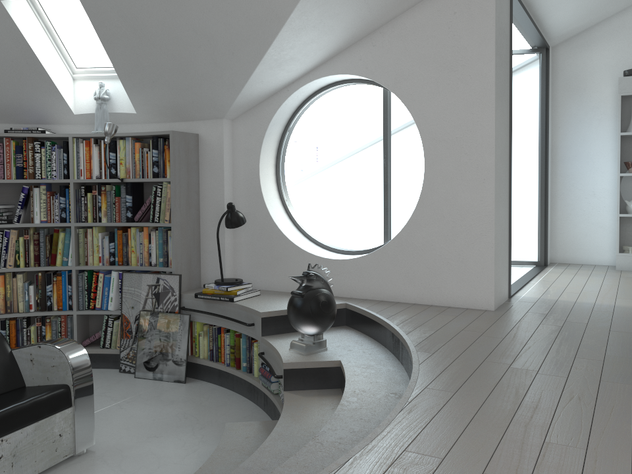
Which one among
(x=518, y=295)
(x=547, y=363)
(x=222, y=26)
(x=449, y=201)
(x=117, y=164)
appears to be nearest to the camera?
(x=547, y=363)

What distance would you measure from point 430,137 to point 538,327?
5.00 feet

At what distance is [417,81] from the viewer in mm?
4259

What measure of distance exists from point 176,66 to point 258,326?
2089 millimetres

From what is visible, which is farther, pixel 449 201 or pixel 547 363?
pixel 449 201

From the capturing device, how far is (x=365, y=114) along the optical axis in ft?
118

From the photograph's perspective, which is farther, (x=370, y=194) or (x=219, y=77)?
(x=370, y=194)

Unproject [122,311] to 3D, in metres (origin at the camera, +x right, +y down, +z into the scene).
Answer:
(-1.66, 0.64, 5.04)

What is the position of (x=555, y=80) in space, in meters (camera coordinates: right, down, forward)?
(2.73, -1.78, 6.57)

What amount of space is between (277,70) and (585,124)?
3873 mm

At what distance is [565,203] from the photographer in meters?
6.63

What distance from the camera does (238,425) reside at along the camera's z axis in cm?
346

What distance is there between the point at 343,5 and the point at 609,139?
13.1 feet

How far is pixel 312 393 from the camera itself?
349 cm

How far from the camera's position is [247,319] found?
14.2 ft

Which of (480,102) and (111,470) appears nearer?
(111,470)

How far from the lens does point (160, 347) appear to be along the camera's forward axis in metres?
4.85

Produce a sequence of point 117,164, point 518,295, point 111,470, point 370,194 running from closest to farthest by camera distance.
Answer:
1. point 111,470
2. point 518,295
3. point 117,164
4. point 370,194

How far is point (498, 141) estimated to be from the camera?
4116mm

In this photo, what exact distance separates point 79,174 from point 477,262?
341cm

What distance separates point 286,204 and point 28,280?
2455 mm

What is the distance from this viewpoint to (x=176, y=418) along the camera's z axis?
4.03 m

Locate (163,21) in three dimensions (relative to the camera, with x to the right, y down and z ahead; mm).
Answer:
(-1074, -1519, 4055)
